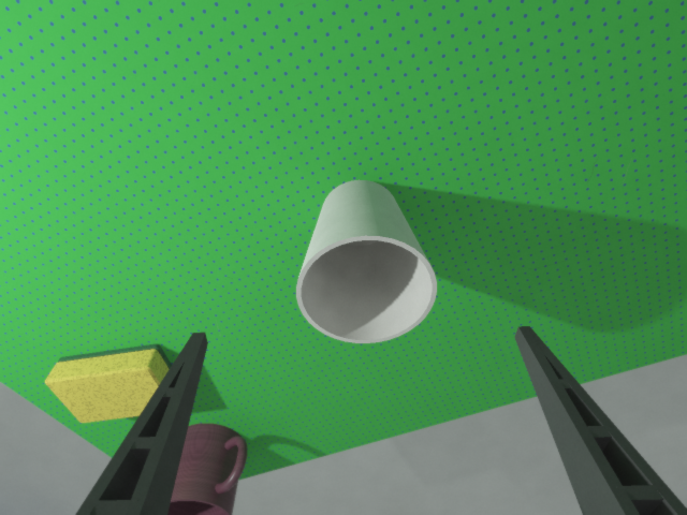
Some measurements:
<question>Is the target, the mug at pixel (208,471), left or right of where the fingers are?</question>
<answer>left</answer>
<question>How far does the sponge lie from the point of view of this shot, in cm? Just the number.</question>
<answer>42.1</answer>
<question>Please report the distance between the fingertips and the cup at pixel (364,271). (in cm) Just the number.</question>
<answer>19.9</answer>
